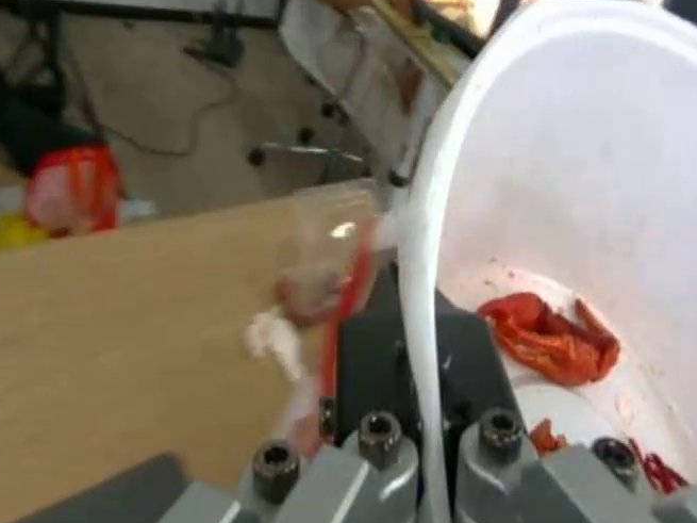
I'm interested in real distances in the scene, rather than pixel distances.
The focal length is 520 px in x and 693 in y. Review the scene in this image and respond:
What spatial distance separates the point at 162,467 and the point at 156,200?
65.56 inches

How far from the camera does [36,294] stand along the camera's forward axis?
0.585 meters

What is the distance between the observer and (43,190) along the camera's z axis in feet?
4.570

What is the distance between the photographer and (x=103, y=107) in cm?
229.6

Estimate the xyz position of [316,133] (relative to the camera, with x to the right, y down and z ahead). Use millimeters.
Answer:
(-169, -510, 2815)

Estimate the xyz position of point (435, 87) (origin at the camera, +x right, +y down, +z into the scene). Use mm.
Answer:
(257, -381, 1545)

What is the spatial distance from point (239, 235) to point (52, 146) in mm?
1349

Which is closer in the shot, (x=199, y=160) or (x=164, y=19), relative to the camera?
(x=199, y=160)

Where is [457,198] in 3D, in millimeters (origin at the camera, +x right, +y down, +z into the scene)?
(41, -18, 195)

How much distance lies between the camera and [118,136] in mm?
2199

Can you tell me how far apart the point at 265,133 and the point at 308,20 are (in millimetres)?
681

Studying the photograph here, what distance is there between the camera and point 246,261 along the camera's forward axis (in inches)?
29.51

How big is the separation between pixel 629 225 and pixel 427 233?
13.2 cm

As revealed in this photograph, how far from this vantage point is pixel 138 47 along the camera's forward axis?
8.888 feet

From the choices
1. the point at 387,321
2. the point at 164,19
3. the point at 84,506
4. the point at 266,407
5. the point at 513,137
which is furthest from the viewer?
the point at 164,19

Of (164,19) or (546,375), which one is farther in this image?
(164,19)

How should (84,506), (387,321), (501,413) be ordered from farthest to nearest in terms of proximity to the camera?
(84,506), (387,321), (501,413)

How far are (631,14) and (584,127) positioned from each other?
0.106 ft

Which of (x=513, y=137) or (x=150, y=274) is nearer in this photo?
(x=513, y=137)

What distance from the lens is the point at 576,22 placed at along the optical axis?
0.578 ft

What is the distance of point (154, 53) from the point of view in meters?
2.726

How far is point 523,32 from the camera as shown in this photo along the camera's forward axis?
0.552 ft

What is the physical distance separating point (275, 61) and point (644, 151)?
3.158m
